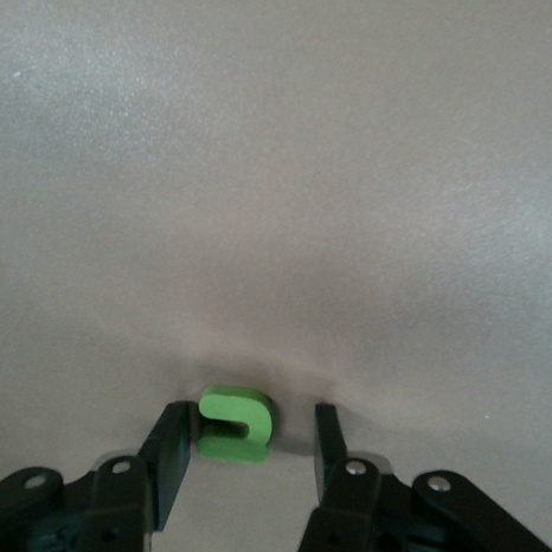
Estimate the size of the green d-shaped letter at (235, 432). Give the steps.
Real size ≈ 2.5 cm
Opposite edges: (234, 461), (237, 386)
Size in pixels = √((237 - 234)² + (461 - 386)²) = 75 px
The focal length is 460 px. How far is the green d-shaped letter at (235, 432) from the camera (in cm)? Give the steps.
Distance = focal length · real size / size in pixels = 460 · 2.5 / 75 = 15.3 cm
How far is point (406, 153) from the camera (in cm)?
14.2
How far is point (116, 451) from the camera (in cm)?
15.8
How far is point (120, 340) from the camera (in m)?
0.152
